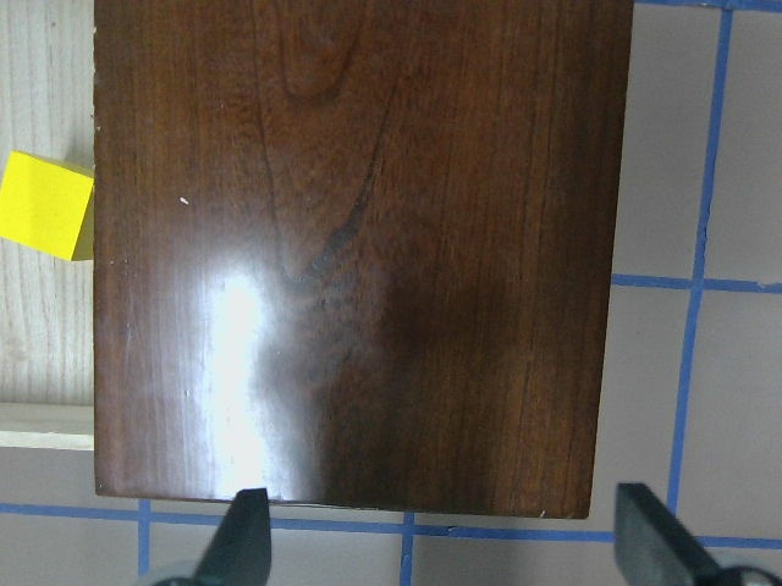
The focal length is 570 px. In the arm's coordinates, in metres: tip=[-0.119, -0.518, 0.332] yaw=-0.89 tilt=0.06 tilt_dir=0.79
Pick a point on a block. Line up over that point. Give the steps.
Block: at (48, 205)
Where the gripper would land: (422, 392)
Gap right in the image ≈ -0.208 m
Gap up in the image ≈ 0.103 m
Image right, in the arm's axes = (cos(yaw), sin(yaw)) = (cos(-0.89), sin(-0.89)) = (0.629, -0.777)
Image up, in the arm's axes = (-sin(yaw), cos(yaw)) = (0.777, 0.629)
Move = gap right · image right + gap up · image up = -0.208 · (0.629, -0.777) + 0.103 · (0.777, 0.629) = (-0.051, 0.226) m
Goal = tip + move = (-0.119, -0.518) + (-0.051, 0.226) = (-0.170, -0.292) m
Distance to move = √((-0.051)² + 0.226²) = 0.232 m
Lined up before the move (within 0.02 m)? 0.232 ≥ 0.02, so no
